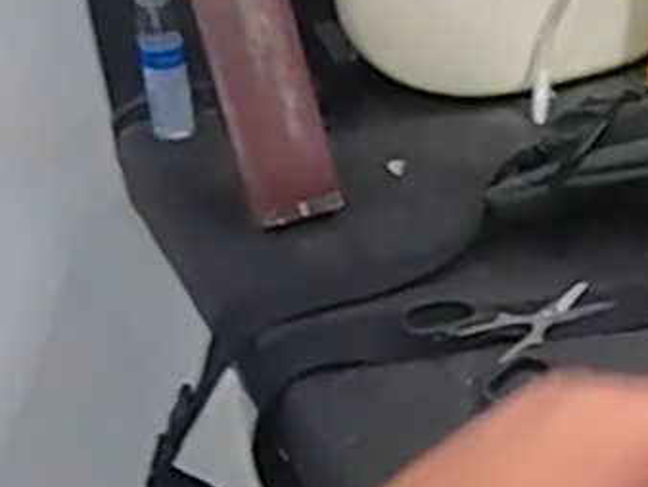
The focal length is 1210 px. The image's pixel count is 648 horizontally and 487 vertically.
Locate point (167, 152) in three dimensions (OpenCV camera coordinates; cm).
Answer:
(-10.7, -6.3, 86.7)

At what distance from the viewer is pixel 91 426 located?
1.06m

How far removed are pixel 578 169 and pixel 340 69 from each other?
26.1 centimetres

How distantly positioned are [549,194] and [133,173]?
13.57 inches

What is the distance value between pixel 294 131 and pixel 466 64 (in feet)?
0.52

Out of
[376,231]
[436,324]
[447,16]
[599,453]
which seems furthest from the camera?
[447,16]

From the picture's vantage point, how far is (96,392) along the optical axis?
1044 mm

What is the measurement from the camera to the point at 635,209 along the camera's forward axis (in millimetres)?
683

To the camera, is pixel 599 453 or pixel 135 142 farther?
pixel 135 142

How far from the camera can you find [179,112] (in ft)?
2.81

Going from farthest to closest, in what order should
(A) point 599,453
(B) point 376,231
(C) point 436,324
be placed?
(B) point 376,231, (C) point 436,324, (A) point 599,453

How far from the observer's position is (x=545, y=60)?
834 millimetres

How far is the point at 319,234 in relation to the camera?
728 mm

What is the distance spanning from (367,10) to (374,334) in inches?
9.84

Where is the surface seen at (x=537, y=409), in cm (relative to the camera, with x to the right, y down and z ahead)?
(5.0, 3.9, 27.7)

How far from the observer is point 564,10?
0.83 meters

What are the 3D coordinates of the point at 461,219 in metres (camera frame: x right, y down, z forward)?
(0.082, -0.014, 0.724)

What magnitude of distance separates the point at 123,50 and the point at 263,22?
0.506 ft

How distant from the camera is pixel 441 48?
0.81m

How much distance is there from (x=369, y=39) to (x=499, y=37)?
0.10 m

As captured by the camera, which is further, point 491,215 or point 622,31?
point 622,31

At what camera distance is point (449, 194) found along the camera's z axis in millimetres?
746

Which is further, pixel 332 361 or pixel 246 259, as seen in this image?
pixel 246 259
